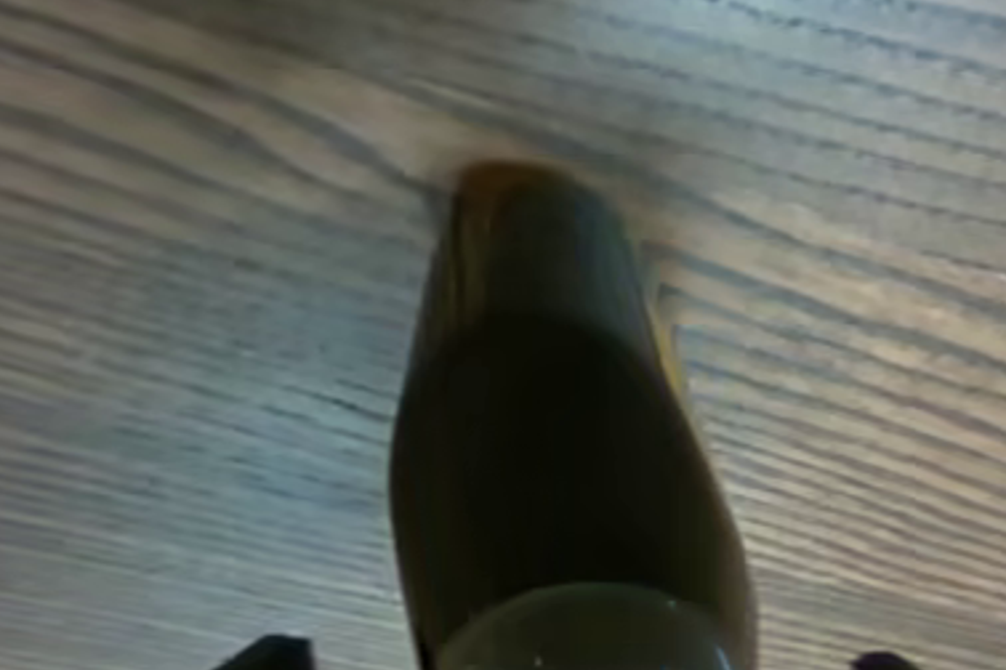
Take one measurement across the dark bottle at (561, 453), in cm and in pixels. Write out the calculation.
Real span ≈ 3.1 cm
Edge pixels: (392, 463), (697, 446)
Span in the image = √((697 - 392)² + (463 - 446)²) = 305 px
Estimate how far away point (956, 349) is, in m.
0.15
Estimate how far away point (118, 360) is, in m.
0.14
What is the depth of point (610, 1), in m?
0.12
